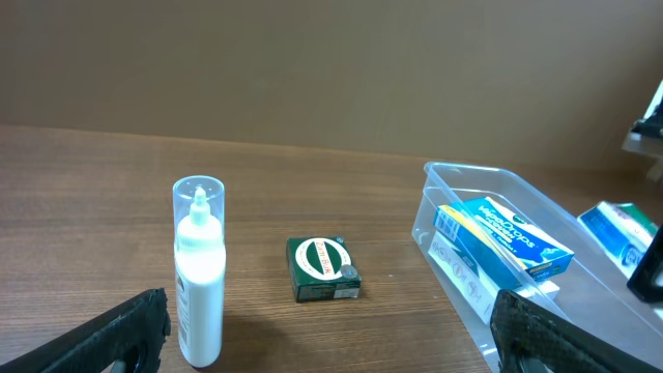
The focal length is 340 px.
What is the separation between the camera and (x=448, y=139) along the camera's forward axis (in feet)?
2.194

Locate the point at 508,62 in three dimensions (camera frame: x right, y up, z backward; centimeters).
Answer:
(31.6, 22.7, -60.6)

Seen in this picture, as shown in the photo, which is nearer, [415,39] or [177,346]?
[177,346]

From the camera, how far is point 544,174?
699 millimetres

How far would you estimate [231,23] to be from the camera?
1.628ft

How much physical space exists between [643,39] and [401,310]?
2.373 ft

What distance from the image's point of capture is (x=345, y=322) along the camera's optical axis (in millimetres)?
301

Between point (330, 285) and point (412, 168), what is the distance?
362mm

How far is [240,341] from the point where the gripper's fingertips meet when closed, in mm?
209

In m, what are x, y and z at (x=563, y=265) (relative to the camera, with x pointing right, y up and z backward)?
(0.220, -0.075, -0.321)

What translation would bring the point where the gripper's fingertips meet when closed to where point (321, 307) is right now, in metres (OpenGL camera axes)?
(-0.010, -0.077, -0.216)

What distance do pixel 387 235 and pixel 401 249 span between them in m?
0.027

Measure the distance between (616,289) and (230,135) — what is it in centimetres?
55.2

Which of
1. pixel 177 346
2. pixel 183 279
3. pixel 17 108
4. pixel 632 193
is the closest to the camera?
pixel 183 279

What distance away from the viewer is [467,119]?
2.144 feet

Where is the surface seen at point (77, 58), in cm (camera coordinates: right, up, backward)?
(-37.4, 18.8, -48.4)

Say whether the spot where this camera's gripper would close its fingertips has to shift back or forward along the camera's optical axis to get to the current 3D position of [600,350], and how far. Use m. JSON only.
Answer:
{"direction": "back", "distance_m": 0.034}

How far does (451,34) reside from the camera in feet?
1.841

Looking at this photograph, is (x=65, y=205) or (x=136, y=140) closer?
(x=65, y=205)

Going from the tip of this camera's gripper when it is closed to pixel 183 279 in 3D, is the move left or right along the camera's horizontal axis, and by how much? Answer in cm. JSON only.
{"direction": "left", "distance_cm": 9.0}

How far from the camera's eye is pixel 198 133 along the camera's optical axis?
0.573 meters

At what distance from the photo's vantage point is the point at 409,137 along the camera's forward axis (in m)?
0.652

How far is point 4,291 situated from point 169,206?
16.2 cm

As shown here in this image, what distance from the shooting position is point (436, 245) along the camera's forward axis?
37.4cm

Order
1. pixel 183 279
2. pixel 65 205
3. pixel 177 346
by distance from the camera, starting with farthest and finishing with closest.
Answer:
pixel 65 205, pixel 177 346, pixel 183 279

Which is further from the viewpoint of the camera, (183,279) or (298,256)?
(298,256)

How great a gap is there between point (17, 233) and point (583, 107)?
3.038 feet
